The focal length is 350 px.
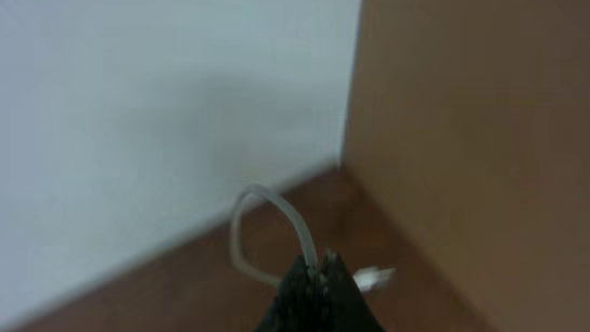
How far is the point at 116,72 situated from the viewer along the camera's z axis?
0.263 metres

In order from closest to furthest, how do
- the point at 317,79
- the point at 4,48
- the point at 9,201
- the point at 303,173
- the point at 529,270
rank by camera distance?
the point at 4,48 < the point at 9,201 < the point at 529,270 < the point at 317,79 < the point at 303,173

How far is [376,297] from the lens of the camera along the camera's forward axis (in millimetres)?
402

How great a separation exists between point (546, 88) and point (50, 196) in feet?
1.272

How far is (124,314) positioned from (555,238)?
0.425 m

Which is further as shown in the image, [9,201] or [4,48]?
[9,201]

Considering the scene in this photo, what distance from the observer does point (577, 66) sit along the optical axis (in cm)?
20.6

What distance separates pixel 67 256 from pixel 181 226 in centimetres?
11.6

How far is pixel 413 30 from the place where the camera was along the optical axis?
304mm

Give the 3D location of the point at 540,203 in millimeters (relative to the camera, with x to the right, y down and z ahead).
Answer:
(195, 30, 270)

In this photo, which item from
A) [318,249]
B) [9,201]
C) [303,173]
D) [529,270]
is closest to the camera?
[9,201]

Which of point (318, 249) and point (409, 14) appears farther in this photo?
point (318, 249)

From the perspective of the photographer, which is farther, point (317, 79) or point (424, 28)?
point (317, 79)

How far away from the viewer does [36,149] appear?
0.267 metres

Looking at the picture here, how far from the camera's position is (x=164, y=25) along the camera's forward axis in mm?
259

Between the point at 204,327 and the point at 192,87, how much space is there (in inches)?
9.95

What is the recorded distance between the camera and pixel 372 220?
46.6 centimetres

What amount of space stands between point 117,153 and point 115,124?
1.25 inches

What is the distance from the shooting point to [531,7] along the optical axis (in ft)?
0.701

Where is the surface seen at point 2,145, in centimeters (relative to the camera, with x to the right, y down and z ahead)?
(-20.4, -1.4, 25.2)

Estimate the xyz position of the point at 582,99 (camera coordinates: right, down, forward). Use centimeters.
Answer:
(18.1, -4.2, 21.2)

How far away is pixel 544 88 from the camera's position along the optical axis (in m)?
0.228

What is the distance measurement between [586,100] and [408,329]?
283 millimetres
